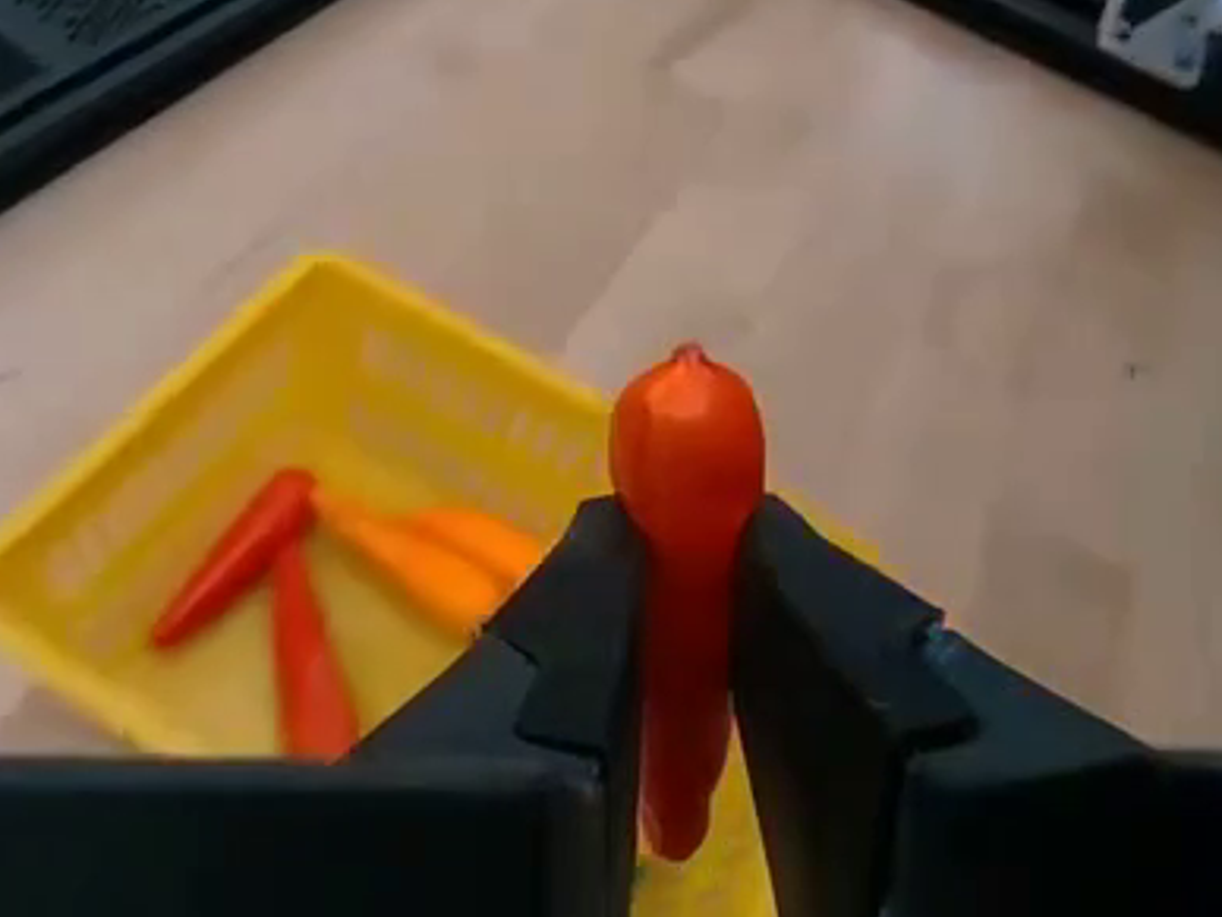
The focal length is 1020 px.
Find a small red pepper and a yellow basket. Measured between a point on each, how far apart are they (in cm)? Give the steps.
Small red pepper: at (272, 521), depth: about 23.9 cm
Yellow basket: at (348, 386), depth: about 25.6 cm
Difference in the image plane: about 3.5 cm
Depth difference = 25.6 - 23.9 = 1.7 cm
Total distance = sqrt(difference in the image plane^2 + depth difference^2) = sqrt(3.5^2 + 1.7^2) = 3.9 cm
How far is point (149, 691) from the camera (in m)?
0.220
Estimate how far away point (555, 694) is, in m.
0.064
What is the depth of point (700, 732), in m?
0.105
